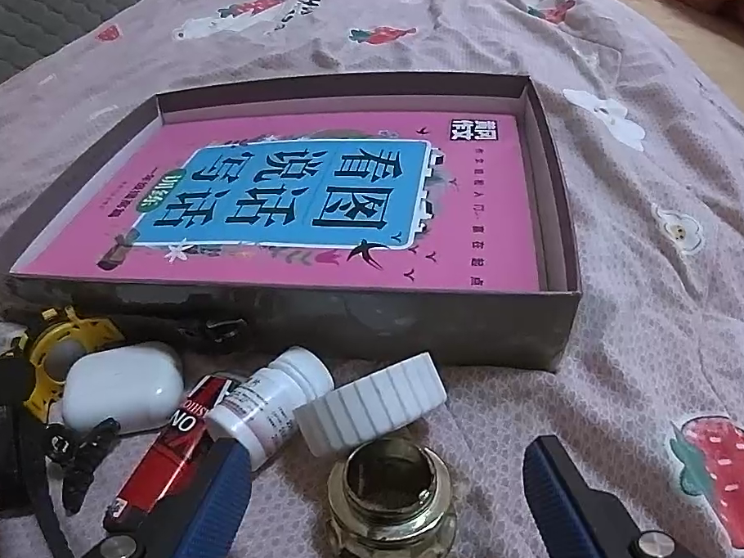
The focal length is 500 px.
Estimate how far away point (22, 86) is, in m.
0.513
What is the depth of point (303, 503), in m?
0.165
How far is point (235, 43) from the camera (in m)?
0.502
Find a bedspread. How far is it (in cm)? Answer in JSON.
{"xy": [738, 327], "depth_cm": 19.9}
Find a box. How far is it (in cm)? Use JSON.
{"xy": [365, 217], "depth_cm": 25.5}
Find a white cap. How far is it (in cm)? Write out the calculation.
Position in the image: (393, 398)
Edge pixels: (303, 436), (439, 378)
Apparent size = √((439 − 303)² + (436 − 378)²) = 148 px
Actual size ≈ 4.7 cm
Distance = focal length × actual size ÷ apparent size = 500 × 4.7 ÷ 148 = 15.9 cm
